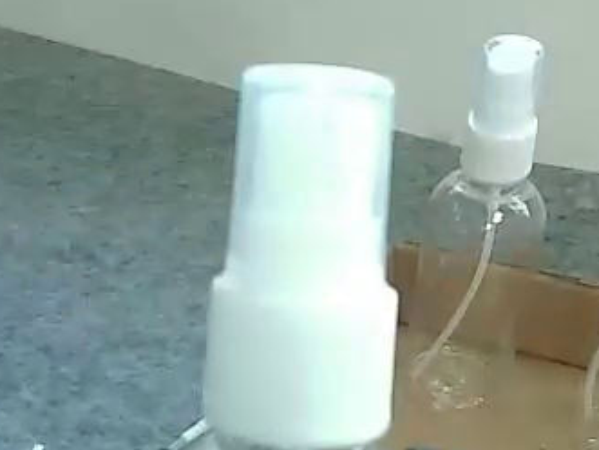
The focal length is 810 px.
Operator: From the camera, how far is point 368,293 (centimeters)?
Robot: That's 9.3 cm.
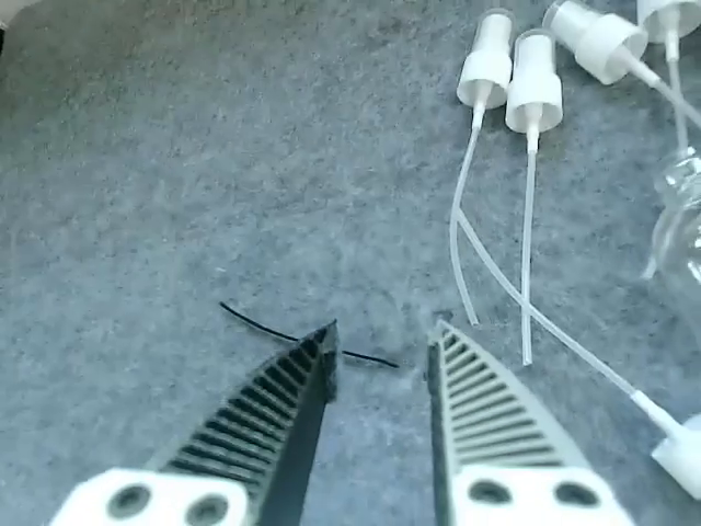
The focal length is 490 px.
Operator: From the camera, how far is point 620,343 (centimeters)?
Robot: That's 18.5 cm.
